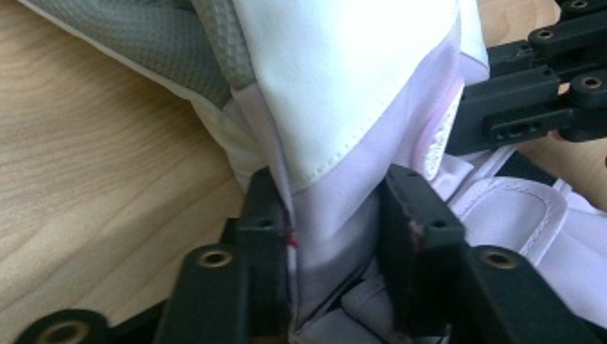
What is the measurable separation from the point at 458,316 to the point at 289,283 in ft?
0.110

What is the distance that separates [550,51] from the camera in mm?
140

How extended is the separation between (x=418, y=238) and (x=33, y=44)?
4.58 inches

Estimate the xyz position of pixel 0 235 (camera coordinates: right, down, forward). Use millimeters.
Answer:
(-71, 15, 89)

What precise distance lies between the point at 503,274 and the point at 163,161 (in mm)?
93

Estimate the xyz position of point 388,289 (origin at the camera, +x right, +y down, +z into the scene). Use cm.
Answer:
(1.9, 2.6, 8.6)

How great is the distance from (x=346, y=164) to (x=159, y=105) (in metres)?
0.070

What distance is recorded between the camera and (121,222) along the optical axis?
0.339 ft

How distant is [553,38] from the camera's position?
136mm

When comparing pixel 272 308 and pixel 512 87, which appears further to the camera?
pixel 512 87

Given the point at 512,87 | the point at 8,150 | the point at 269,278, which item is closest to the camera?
the point at 269,278

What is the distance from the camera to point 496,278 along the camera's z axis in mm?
64

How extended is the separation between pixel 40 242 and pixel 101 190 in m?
0.019

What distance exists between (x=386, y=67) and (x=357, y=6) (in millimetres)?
20

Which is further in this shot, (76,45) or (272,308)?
(76,45)

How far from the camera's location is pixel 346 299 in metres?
0.087

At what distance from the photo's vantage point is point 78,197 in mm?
101

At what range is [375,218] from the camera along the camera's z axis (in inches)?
3.65

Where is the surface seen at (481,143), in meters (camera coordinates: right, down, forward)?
(0.061, -0.010, 0.135)

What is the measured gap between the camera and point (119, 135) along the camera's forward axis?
0.112 m

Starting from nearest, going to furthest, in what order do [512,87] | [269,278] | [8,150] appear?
[269,278]
[8,150]
[512,87]

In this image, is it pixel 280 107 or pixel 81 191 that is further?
pixel 81 191

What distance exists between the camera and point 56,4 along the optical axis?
4.10 inches
